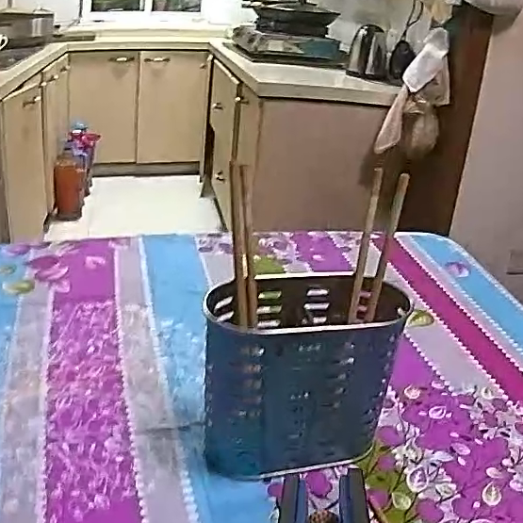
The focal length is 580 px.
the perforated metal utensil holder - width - 13.6 centimeters
